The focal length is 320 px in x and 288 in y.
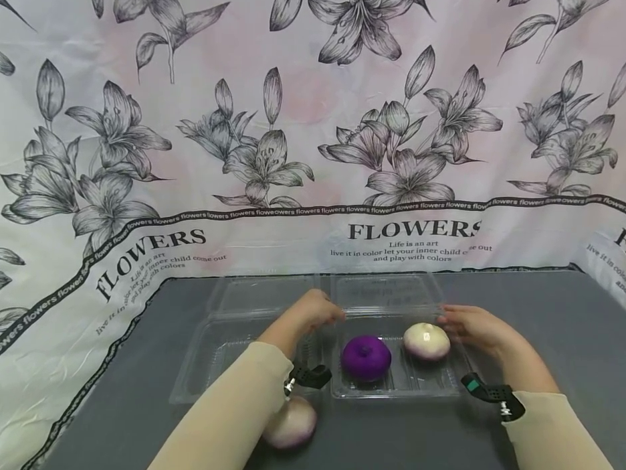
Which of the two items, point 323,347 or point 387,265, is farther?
point 387,265

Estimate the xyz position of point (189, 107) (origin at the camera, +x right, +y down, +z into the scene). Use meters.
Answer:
(-0.216, -0.248, 0.584)

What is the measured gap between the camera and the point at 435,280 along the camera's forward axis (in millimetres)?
697

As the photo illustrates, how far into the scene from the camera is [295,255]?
30.33 inches

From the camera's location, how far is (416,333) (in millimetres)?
553

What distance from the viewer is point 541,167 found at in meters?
0.623

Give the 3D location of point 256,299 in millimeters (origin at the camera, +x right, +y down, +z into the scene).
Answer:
(-131, 166, 766)

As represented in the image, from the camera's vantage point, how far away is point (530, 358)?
1.427ft

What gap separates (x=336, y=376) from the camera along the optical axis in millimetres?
510

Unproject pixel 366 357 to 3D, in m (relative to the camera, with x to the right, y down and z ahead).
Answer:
(0.085, 0.217, 0.514)

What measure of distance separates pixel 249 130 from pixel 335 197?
224 millimetres

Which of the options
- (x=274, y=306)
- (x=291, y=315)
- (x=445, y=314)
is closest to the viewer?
(x=291, y=315)

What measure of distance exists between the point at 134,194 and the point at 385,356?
57.3cm

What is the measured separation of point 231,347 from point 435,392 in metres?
0.387

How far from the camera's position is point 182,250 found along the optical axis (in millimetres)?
774

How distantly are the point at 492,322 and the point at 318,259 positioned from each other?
39.9cm

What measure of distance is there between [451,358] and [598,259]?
45.9 cm

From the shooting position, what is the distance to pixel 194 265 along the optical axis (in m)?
0.798

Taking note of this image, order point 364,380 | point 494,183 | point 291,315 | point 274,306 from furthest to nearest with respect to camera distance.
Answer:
point 274,306
point 494,183
point 364,380
point 291,315

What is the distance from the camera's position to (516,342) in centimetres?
45.2

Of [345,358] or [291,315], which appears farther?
[345,358]

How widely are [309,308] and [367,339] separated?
5.24 inches

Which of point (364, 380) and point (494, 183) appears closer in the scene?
point (364, 380)
